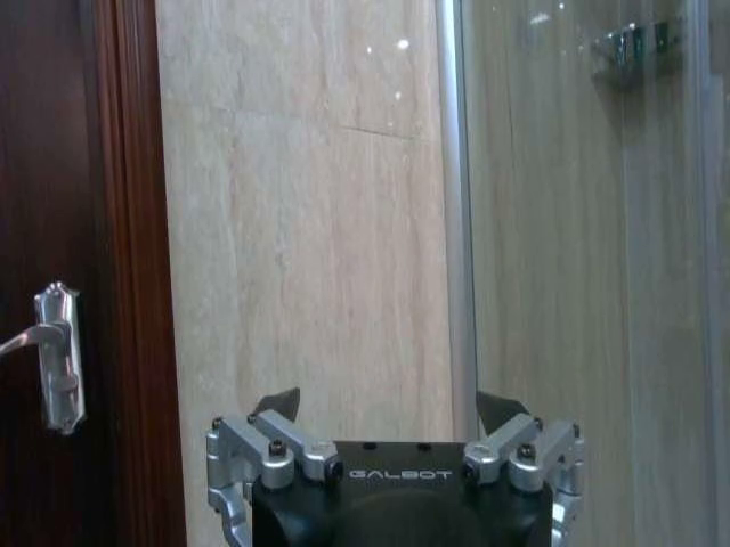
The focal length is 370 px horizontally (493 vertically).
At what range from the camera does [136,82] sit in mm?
439

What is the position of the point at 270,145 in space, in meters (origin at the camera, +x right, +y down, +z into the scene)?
(-0.147, -0.149, 0.546)

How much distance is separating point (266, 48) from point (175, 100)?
14.6cm

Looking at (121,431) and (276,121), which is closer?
(121,431)

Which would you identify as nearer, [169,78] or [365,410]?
[169,78]

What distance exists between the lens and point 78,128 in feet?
1.616

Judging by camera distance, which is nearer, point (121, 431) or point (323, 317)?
point (121, 431)

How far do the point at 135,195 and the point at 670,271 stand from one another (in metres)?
0.670

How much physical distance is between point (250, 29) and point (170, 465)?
1.495 feet

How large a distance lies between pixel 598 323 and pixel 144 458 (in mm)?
625

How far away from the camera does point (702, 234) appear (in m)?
0.447

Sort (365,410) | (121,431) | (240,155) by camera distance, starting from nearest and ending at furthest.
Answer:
(121,431) < (240,155) < (365,410)

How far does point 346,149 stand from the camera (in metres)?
0.617

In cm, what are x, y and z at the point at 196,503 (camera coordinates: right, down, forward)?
(-22.8, 22.0, 48.4)

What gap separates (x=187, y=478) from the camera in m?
0.478

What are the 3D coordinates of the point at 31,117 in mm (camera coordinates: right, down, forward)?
(-432, -155, 470)

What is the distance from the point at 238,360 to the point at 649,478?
1.868ft

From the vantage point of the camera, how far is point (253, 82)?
1.748ft

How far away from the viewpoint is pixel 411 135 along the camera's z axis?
0.697m

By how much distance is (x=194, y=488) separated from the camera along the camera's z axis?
48.2 cm

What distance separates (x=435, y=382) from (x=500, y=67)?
17.89 inches

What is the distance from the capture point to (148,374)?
1.452 feet

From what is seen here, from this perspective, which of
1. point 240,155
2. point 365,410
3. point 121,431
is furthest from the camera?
point 365,410
